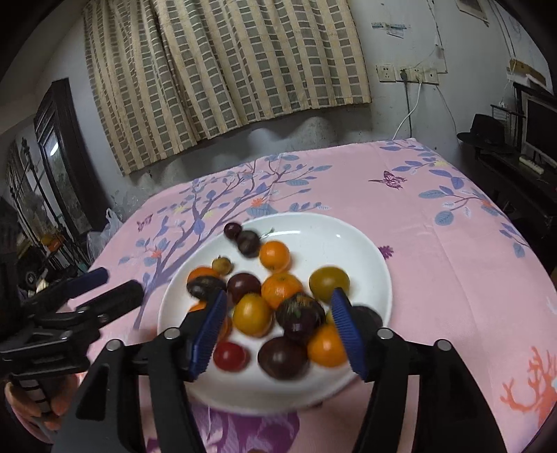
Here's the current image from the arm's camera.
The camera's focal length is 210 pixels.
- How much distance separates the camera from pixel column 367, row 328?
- 7.7 centimetres
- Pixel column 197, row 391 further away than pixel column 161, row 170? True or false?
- false
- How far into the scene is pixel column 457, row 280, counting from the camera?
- 16.6 centimetres
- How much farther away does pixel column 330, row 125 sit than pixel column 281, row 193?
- 46.4 centimetres
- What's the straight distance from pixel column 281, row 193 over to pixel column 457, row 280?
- 33.3 centimetres
